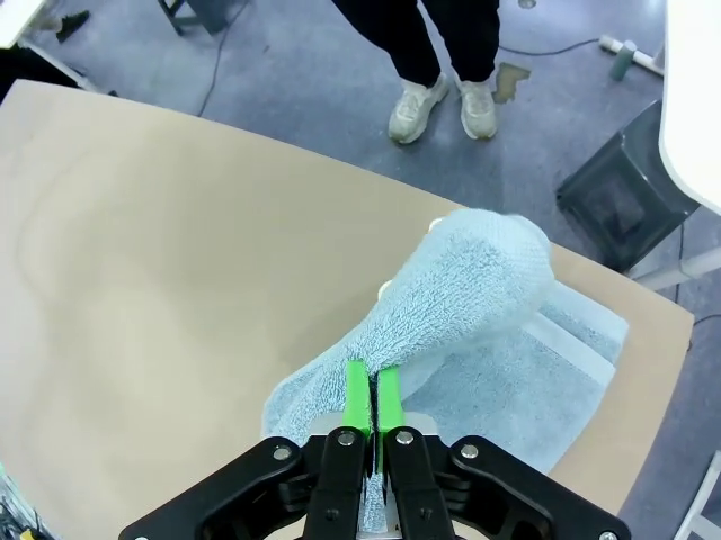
(1) The terry cloth at (451, 298) and the flat towel at (569, 366): which of them is farther from the lens?
Solution: The flat towel is further away.
(2) Which of the spot at (131, 98) and the spot at (582, 323) is the camera farther from?
Solution: The farther one is the spot at (131, 98).
(3) how far away is the spot at (376, 264) from the camera in this shot
Roughly is fine.
Solution: It's roughly 35 centimetres from the lens.
